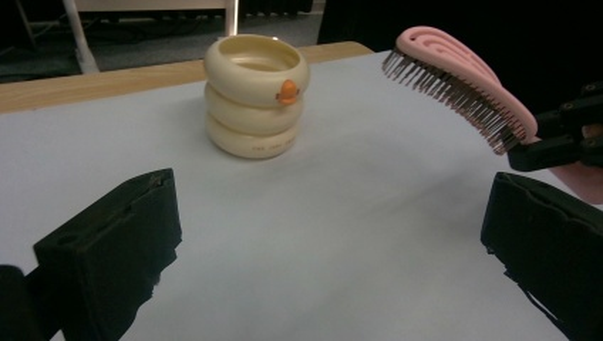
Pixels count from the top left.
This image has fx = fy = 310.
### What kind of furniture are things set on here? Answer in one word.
table

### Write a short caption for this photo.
Pink brush held near a cream cup

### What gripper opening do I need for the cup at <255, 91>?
9.4 cm

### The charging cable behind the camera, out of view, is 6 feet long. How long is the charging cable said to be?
6 feet

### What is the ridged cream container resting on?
a white-topped table

